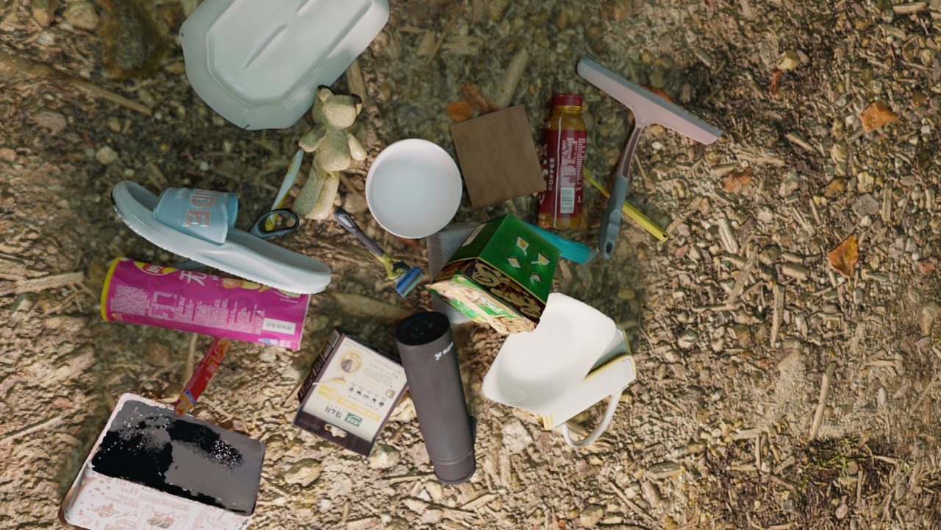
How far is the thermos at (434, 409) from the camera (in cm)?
86.9
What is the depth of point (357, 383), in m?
0.830
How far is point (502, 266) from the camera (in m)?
0.726
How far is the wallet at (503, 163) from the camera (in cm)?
87.0
